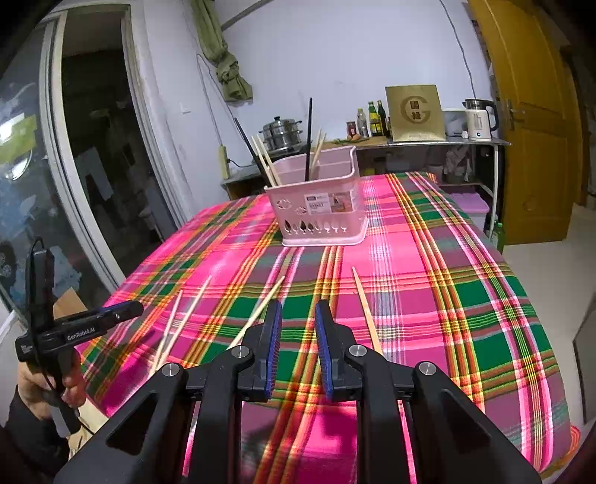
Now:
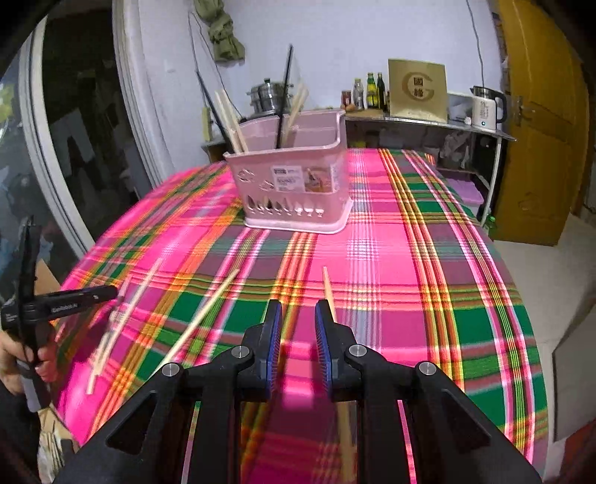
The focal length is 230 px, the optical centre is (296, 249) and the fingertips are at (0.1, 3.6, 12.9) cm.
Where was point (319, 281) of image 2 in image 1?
[350, 283]
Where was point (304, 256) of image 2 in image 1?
[336, 264]
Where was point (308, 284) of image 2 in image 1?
[341, 285]
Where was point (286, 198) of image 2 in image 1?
[316, 219]
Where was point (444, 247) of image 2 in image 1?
[445, 243]
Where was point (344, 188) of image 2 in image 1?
[360, 209]
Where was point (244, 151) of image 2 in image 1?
[279, 184]
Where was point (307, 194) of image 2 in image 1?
[333, 215]
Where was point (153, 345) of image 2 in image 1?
[215, 339]
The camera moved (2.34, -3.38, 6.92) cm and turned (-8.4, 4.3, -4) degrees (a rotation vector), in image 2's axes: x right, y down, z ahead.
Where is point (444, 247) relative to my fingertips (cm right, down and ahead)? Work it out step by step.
Match in image 1: (445, 243)
Lens distortion: too large to triangulate
Depth by eye ~ 22.4 cm
Right of the camera ~ 17.1 cm
Down from the camera ~ -0.3 cm
Offset = (right, down, depth) - fingertips = (17.1, -0.3, 22.4) - (0.1, 3.6, 12.9) = (17.0, -3.9, 9.5) cm
Is that point where the fingertips would close? no
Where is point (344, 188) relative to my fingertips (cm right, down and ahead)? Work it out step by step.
Match in image 1: (360, 209)
Lens distortion: small
Without the rotation = (360, 209) rotated by (8.4, -4.3, 4) degrees = (348, 178)
Parallax in y = 178 - 188 = -10 px
Pixels from centre = 178 - 249 = -71 px
Depth = (focal length * move down - pixels from centre * move ahead) / parallax = (230 * (-3.38) - (-71) * 6.92) / (-10) = (-777.4 - (-491.32)) / (-10) = -286.08 / (-10) = 28.6 cm
Right of the camera ~ 6.1 cm
Down from the camera ~ -7.9 cm
Offset = (right, down, depth) - fingertips = (6.1, -7.9, 28.6) - (0.1, 3.6, 12.9) = (6.0, -11.5, 15.7) cm
Is that point where the fingertips would close? no
